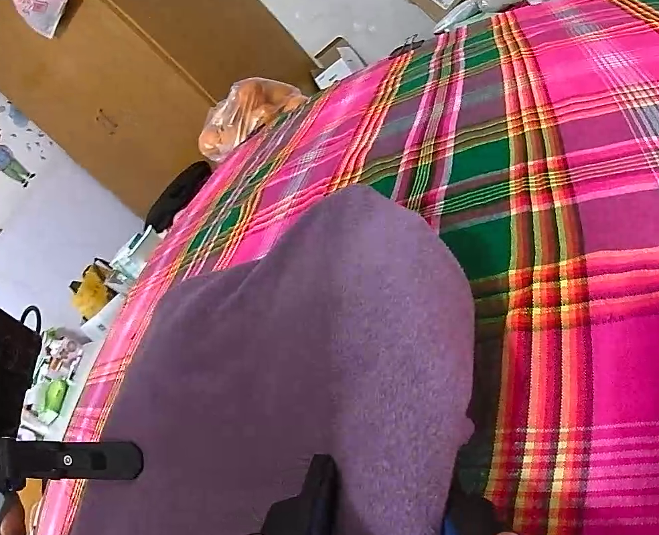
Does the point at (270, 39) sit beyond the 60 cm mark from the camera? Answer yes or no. Yes.
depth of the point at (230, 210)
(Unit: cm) 46.4 cm.
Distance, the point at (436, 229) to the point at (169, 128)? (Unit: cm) 127.9 cm.
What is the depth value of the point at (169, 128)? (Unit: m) 1.240 m.
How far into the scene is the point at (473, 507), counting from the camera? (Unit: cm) 7.8 cm.
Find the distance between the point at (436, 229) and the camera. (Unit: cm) 19.7 cm.
